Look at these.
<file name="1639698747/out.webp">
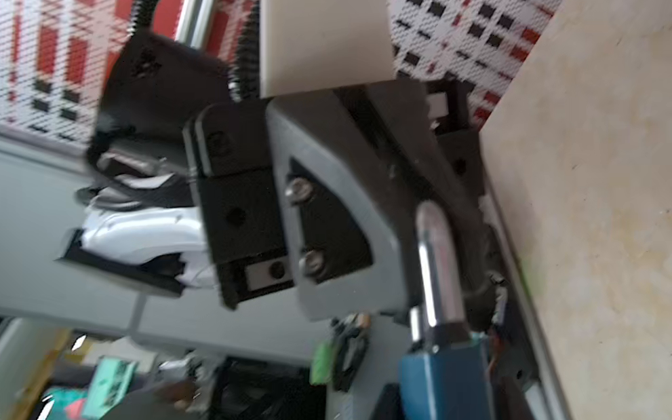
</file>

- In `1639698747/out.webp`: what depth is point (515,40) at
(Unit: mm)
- 629 mm
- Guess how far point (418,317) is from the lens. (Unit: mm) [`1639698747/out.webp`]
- 85 mm
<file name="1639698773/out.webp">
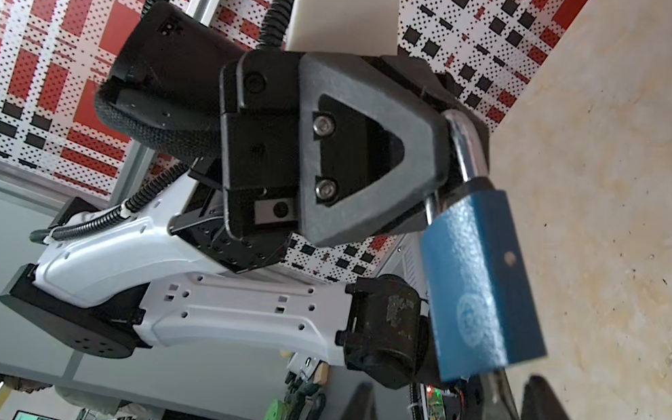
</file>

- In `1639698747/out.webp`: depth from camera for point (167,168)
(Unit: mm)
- 233 mm
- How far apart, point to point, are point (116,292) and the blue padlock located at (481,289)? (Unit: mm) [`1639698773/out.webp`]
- 412 mm
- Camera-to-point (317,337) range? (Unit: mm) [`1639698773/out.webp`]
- 460 mm
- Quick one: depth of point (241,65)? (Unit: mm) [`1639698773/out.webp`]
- 169 mm
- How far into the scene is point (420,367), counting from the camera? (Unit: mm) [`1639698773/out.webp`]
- 463 mm
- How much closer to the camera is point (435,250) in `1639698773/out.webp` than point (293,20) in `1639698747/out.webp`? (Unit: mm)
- 46 mm
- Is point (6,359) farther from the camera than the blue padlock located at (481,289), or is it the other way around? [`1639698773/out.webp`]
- point (6,359)
